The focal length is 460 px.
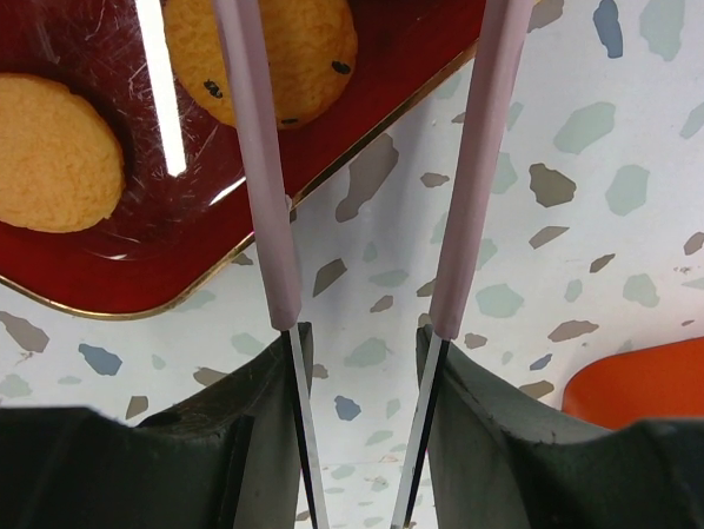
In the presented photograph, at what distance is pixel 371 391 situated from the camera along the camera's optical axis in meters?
0.20

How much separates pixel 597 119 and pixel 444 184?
48 mm

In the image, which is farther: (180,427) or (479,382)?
(479,382)

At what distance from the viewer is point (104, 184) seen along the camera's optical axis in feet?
0.40

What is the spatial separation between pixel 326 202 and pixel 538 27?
7.4 centimetres

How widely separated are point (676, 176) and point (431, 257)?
84mm

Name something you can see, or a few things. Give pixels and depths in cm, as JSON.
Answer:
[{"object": "tray", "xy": [135, 272], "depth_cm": 14.4}]

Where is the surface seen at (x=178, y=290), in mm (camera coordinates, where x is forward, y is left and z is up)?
(136, 50, -8)

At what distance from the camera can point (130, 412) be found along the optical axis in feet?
0.65

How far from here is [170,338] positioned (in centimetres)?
17.4

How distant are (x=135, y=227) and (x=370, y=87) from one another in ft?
0.27

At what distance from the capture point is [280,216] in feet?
0.31

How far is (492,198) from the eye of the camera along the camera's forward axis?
0.485 feet

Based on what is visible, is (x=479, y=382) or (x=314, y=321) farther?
(x=314, y=321)

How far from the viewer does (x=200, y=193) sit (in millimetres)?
135

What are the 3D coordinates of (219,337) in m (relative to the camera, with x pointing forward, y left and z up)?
(0.176, 0.050, -0.028)

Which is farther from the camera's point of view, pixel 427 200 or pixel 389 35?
pixel 427 200

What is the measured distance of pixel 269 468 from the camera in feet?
0.27
